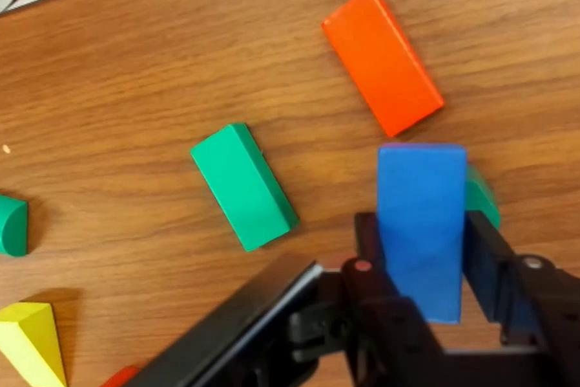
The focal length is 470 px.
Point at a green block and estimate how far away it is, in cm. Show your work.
Pixel: (229, 159)
Endpoints: (214, 133), (274, 239)
Span in the image = √((274 - 214)² + (239 - 133)²) = 122 px
Actual span ≈ 6.0 cm
Depth = focal length × actual span / span in the image = 470 × 6.0 / 122 = 23.1 cm
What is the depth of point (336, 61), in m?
0.23
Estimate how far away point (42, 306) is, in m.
0.30
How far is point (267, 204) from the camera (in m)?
0.23
